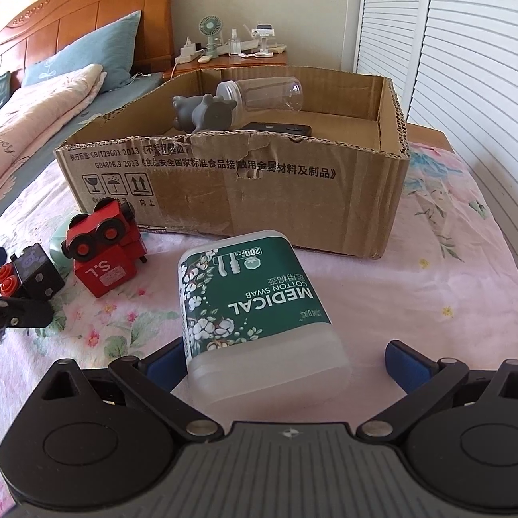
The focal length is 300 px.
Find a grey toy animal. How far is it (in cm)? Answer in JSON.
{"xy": [197, 112], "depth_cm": 23.6}
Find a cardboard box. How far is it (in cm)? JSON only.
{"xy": [330, 187], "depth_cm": 14.9}
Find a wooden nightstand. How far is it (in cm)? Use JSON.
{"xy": [221, 61], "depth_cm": 90.9}
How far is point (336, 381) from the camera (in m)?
0.108
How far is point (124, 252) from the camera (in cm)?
16.6
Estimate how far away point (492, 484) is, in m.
0.033
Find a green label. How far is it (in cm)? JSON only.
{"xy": [246, 292], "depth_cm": 12.5}
